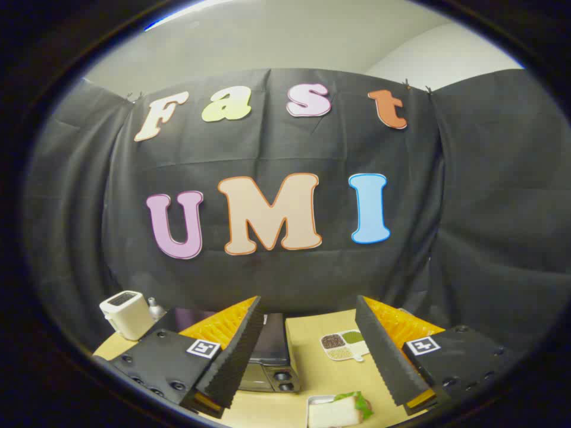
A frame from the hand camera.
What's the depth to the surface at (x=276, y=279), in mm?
about 717 millimetres

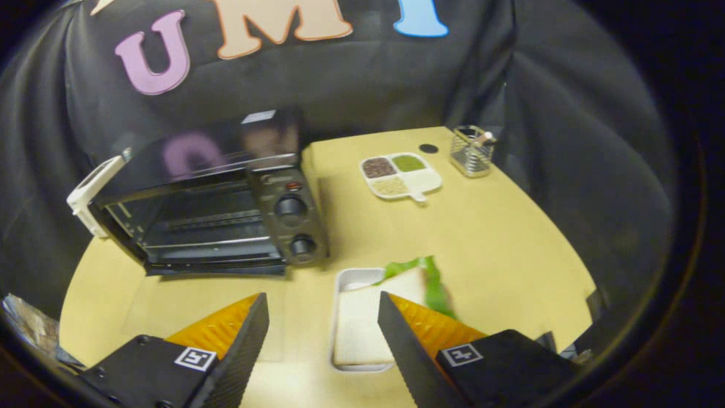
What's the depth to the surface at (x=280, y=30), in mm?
about 438 millimetres

